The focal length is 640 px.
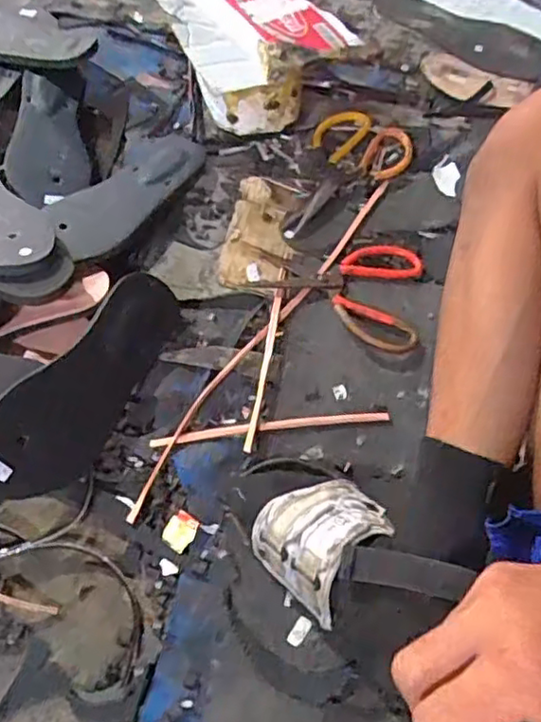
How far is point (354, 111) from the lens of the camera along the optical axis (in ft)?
2.704

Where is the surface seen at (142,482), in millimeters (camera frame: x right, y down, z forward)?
(-120, 114, 597)

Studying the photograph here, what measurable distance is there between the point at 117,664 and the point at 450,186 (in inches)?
24.57

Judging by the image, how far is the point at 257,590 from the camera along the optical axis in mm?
546

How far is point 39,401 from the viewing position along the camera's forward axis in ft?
1.938

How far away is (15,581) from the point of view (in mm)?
550

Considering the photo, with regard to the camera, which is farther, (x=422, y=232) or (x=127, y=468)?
(x=422, y=232)

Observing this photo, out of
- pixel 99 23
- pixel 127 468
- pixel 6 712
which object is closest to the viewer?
pixel 6 712

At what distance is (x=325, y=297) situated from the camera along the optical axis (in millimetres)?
667

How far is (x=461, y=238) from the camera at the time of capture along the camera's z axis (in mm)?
471

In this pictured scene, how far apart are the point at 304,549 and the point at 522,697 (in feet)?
0.884

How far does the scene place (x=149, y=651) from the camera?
1.741 ft

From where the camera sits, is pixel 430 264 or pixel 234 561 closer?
pixel 234 561

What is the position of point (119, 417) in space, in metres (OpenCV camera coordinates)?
(-0.147, 0.055, 0.622)

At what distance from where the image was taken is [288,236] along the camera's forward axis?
72.7 cm

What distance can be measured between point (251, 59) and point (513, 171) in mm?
403

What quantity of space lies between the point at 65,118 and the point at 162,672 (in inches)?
24.43

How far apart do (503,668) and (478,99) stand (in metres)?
0.788

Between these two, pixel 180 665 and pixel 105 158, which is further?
pixel 105 158

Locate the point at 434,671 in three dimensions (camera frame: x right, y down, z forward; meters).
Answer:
(0.064, 0.121, 0.255)

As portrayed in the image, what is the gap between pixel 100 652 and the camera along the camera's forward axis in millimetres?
531

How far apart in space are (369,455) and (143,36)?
647 mm

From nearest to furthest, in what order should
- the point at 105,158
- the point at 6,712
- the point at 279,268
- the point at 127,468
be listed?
the point at 6,712 < the point at 127,468 < the point at 279,268 < the point at 105,158
